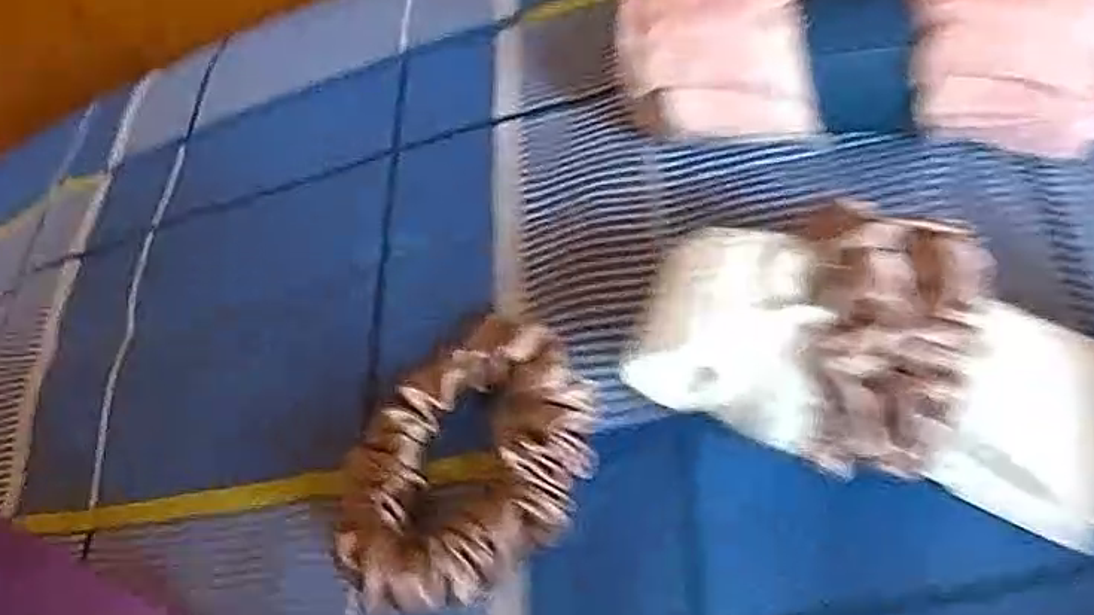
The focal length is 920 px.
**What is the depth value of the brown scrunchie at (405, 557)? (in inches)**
7.6 inches.

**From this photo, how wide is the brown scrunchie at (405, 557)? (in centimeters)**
6.8 centimeters wide.

